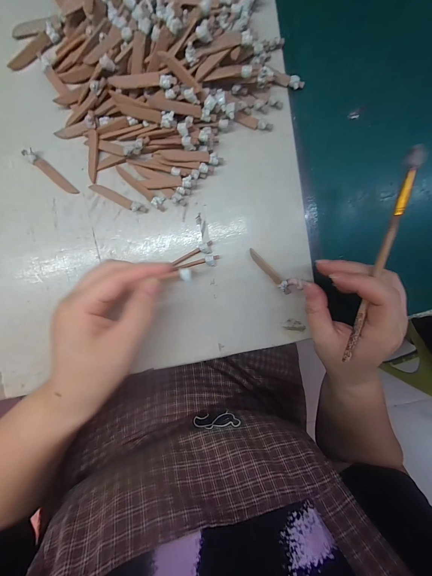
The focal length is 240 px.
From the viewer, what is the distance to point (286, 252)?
0.819 ft

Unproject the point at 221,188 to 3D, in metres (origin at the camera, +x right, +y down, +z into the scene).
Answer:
(0.005, -0.100, 0.240)

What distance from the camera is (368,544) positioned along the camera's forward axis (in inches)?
7.30

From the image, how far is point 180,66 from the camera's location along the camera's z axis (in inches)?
7.48

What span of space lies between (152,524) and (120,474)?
0.053 metres

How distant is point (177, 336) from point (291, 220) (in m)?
0.169

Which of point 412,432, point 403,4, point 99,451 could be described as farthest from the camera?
point 412,432

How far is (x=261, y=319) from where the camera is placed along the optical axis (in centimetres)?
25.4

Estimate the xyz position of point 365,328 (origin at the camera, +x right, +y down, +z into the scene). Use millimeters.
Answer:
(123, 34, 197)

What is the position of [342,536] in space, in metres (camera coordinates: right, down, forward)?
(0.101, 0.198, 0.192)

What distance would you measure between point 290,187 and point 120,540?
32.1 centimetres

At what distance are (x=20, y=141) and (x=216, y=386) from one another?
0.365 meters

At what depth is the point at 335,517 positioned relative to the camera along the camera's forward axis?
201 millimetres

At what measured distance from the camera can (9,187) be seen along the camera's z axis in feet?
0.766

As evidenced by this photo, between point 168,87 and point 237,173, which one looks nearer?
point 168,87

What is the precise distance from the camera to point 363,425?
11.18 inches

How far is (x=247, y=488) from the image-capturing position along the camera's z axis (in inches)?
8.38

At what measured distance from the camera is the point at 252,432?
0.257m

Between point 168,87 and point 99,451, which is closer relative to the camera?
point 168,87

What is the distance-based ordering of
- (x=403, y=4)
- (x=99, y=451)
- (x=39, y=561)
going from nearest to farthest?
1. (x=39, y=561)
2. (x=403, y=4)
3. (x=99, y=451)

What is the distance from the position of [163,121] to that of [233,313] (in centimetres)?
18.9

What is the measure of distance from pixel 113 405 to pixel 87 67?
1.269 feet
